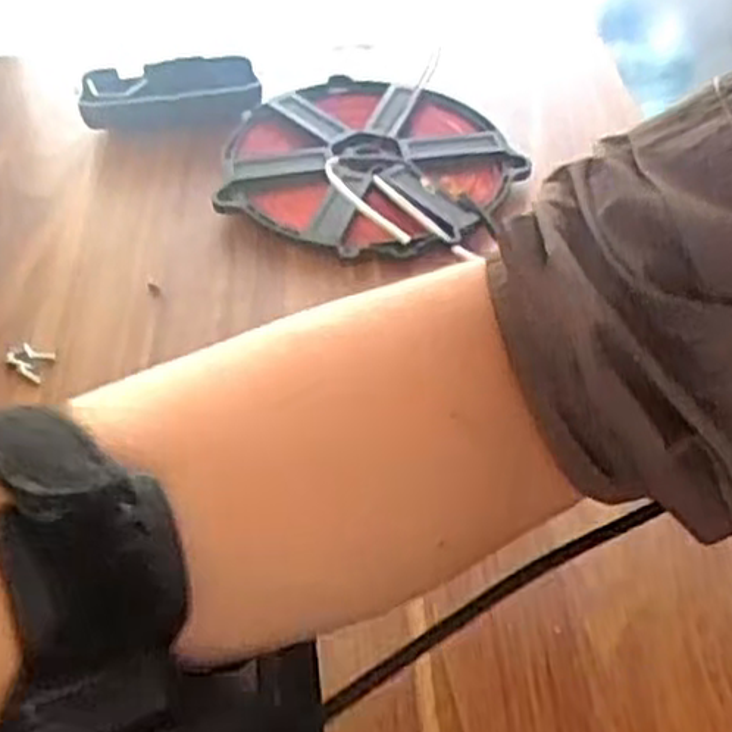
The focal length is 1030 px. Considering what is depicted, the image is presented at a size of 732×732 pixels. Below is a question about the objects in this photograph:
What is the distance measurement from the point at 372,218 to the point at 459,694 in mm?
270

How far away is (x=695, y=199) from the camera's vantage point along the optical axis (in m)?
0.254

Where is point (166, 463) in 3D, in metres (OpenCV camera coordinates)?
(-0.044, 0.021, 0.229)

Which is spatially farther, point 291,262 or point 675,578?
point 291,262

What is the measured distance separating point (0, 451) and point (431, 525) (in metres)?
0.109

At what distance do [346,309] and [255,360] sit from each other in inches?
1.37

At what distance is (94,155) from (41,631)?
0.473m

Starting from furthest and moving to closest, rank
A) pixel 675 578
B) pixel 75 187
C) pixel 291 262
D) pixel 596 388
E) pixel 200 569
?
1. pixel 75 187
2. pixel 291 262
3. pixel 675 578
4. pixel 596 388
5. pixel 200 569

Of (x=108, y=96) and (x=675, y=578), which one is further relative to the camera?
(x=108, y=96)

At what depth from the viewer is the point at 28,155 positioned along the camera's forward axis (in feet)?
2.077

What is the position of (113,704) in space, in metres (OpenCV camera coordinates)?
(-0.053, 0.071, 0.222)

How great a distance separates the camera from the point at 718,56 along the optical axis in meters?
1.416

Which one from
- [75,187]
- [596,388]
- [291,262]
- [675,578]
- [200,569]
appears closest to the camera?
[200,569]

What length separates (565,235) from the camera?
267 millimetres

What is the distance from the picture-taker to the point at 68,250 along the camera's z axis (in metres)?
0.559

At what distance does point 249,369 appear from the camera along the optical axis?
0.257 m

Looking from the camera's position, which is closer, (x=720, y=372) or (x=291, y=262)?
(x=720, y=372)

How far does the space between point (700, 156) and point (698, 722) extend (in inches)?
7.40

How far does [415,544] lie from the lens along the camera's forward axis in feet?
0.869

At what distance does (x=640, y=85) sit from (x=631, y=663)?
48.14 inches

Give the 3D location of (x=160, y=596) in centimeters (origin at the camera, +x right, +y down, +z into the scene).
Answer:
(-4.2, 4.8, 21.9)

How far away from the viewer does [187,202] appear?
0.590 m

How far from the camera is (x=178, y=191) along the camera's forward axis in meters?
0.601
